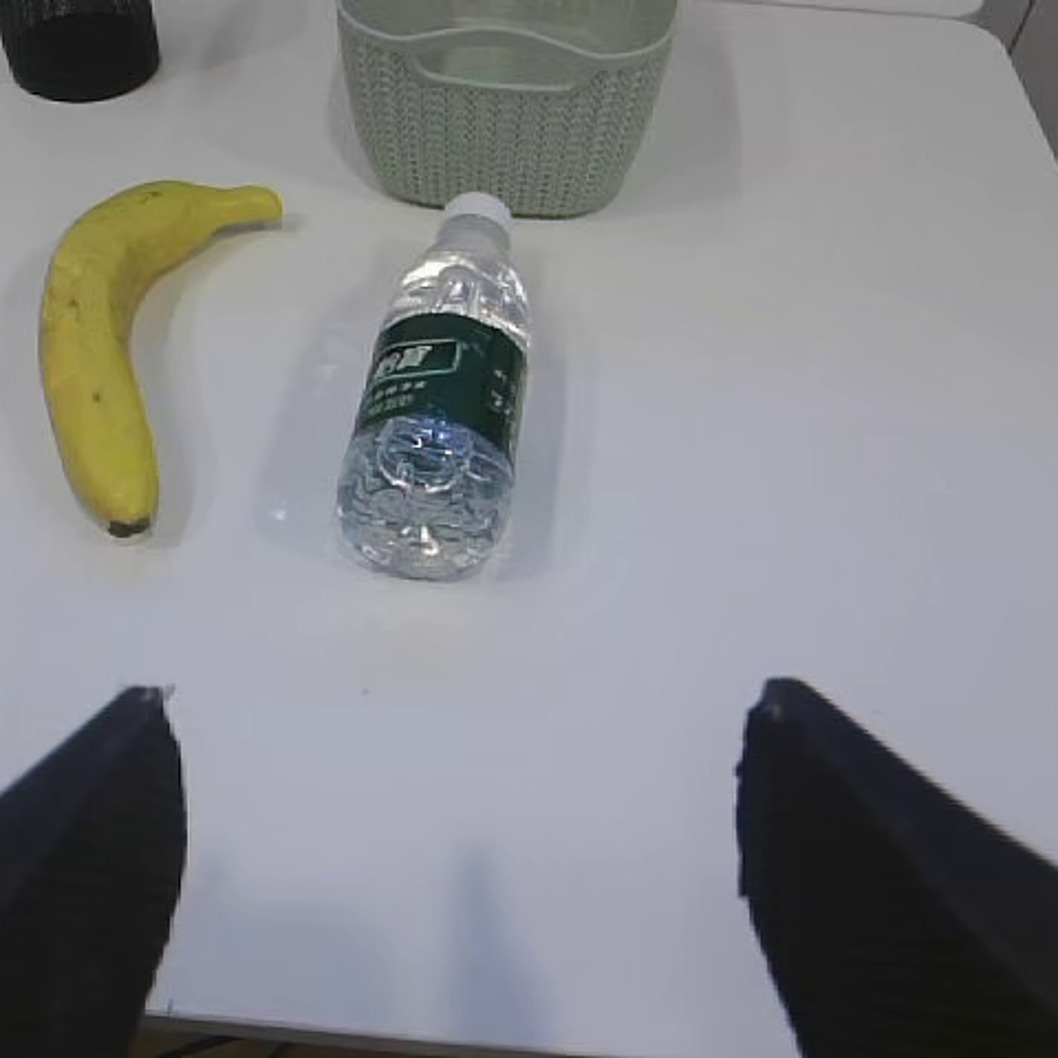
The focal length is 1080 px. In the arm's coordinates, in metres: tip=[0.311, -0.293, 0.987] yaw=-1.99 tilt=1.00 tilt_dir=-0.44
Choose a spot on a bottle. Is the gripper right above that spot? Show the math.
Bottle: pixel (426, 474)
Going straight down, the gripper lands at: (416, 1005)
Error right in the image ≈ 0.001 m
Error up in the image ≈ 0.153 m
Image right, in the arm's axes = (cos(yaw), sin(yaw)) = (cos(-1.99), sin(-1.99)) = (-0.407, -0.913)
Image up, in the arm's axes = (-sin(yaw), cos(yaw)) = (0.913, -0.407)
Move = error right · image right + error up · image up = 0.001 · (-0.407, -0.913) + 0.153 · (0.913, -0.407) = (0.139, -0.063) m
Target = tip + move = (0.311, -0.293) + (0.139, -0.063) = (0.450, -0.356) m
Distance to move = √(0.139² + (-0.063)²) = 0.153 m
Lined up (within 0.02 m)? 0.153 ≥ 0.02, so no
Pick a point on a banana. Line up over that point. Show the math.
Banana: pixel (146, 230)
Going straight down, the gripper lands at: (416, 1005)
Error right in the image ≈ -0.117 m
Error up in the image ≈ 0.302 m
Image right, in the arm's axes = (cos(yaw), sin(yaw)) = (cos(-1.99), sin(-1.99)) = (-0.407, -0.913)
Image up, in the arm's axes = (-sin(yaw), cos(yaw)) = (0.913, -0.407)
Move = error right · image right + error up · image up = -0.117 · (-0.407, -0.913) + 0.302 · (0.913, -0.407) = (0.323, -0.016) m
Target = tip + move = (0.311, -0.293) + (0.323, -0.016) = (0.634, -0.309) m
Distance to move = √(0.323² + (-0.016)²) = 0.323 m
Already lined up (within 0.02 m)? 0.323 ≥ 0.02, so no
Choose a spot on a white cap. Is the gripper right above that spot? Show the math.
White cap: pixel (474, 203)
Going straight down, the gripper lands at: (416, 1005)
Error right in the image ≈ 0.023 m
Error up in the image ≈ 0.308 m
Image right, in the arm's axes = (cos(yaw), sin(yaw)) = (cos(-1.99), sin(-1.99)) = (-0.407, -0.913)
Image up, in the arm's axes = (-sin(yaw), cos(yaw)) = (0.913, -0.407)
Move = error right · image right + error up · image up = 0.023 · (-0.407, -0.913) + 0.308 · (0.913, -0.407) = (0.272, -0.146) m
Target = tip + move = (0.311, -0.293) + (0.272, -0.146) = (0.583, -0.439) m
Distance to move = √(0.272² + (-0.146)²) = 0.309 m
Lined up (within 0.02 m)? 0.309 ≥ 0.02, so no
